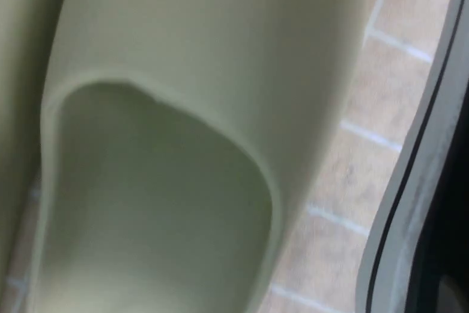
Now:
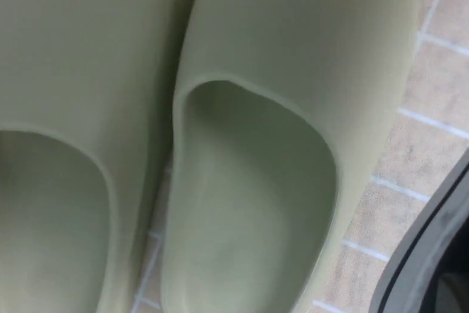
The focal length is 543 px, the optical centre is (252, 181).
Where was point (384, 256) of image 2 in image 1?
[316, 303]
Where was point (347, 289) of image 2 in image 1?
out of view
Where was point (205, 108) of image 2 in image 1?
[86, 121]
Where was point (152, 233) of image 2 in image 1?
[11, 281]
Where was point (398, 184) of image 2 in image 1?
[335, 213]
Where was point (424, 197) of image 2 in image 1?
[365, 229]
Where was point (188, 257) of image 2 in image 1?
out of view
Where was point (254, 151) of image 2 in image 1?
[156, 174]
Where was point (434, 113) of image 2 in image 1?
[379, 127]
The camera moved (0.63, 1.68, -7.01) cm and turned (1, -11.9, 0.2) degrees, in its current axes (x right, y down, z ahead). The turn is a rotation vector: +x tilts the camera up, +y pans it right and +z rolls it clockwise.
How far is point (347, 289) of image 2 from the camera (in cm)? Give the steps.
Same point in image 1: out of view, so can't triangulate
Depth: about 31.4 cm
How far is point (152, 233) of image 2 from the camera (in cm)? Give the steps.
Same point in image 1: (11, 281)
Lens distortion: small
Corrected for the turn = (11, 281) rotated by (-1, 11.9, -0.2) degrees = (136, 285)
Shift in y = 285 - 233 = 52 px
Pixels from centre = 285 - 181 = 104 px
Depth = (focal length * move down - pixels from centre * move ahead) / shift = (543 * 1.68 - 104 * (-7.01)) / 52 = (912.24 - (-729.04)) / 52 = 1641.28 / 52 = 31.6 cm
